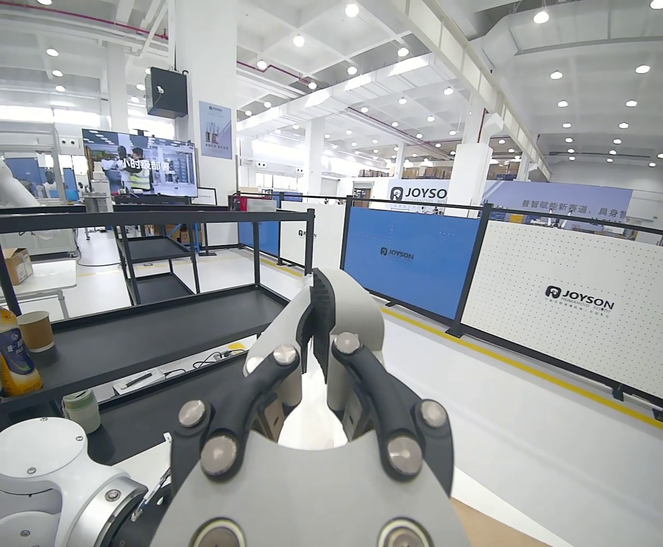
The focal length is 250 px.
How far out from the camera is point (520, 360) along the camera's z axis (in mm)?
1911

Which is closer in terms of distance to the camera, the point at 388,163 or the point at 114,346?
the point at 114,346

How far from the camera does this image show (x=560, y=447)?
1.219m

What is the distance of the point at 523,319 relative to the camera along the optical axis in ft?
6.108

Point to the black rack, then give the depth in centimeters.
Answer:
[156, 321], 75.3 centimeters

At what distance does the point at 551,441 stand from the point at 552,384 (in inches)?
22.88

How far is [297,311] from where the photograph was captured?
0.107 meters

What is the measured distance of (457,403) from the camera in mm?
1507

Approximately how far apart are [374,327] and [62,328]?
3.107 ft

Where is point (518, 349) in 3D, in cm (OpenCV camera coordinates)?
(155.8, 60.9, 191.1)

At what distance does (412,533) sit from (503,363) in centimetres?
239.7

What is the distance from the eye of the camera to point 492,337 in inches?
80.05

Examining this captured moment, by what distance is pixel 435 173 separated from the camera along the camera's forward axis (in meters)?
5.596

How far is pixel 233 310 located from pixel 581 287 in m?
2.195

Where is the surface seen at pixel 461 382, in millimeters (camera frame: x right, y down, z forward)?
(958, 749, 1680)

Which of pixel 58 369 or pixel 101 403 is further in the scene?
pixel 101 403

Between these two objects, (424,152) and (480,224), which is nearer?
(480,224)

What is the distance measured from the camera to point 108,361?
1.860 ft
